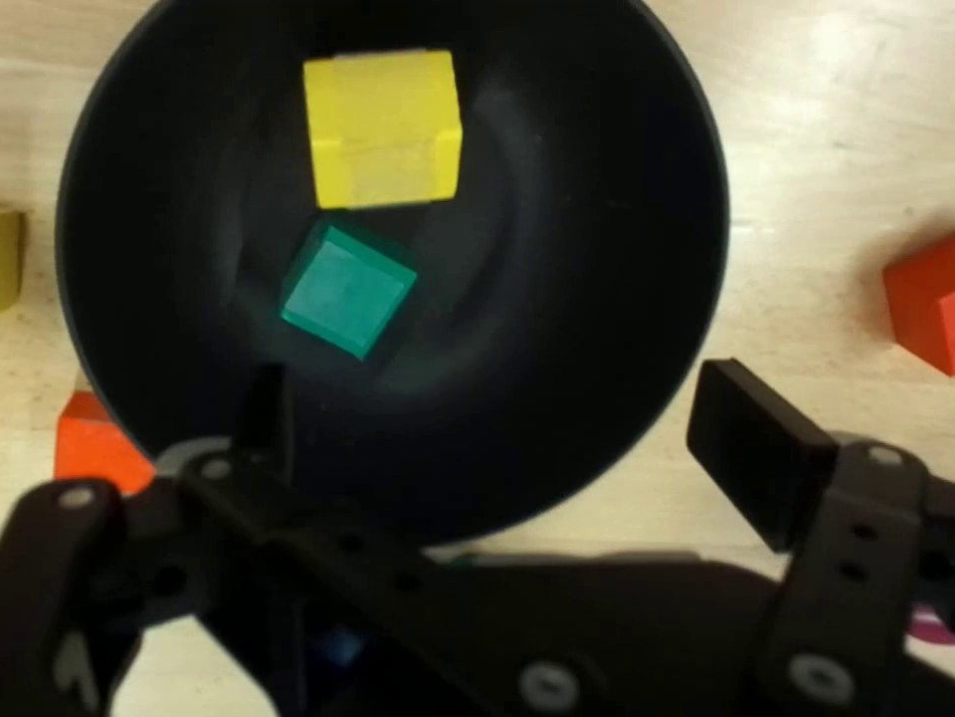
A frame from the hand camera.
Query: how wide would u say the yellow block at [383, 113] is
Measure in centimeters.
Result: 4.0 cm.
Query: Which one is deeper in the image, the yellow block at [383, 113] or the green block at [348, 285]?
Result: The green block.
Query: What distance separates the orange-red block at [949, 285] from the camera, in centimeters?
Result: 25.2 cm.
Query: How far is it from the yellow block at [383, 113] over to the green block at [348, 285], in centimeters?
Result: 5.3 cm.
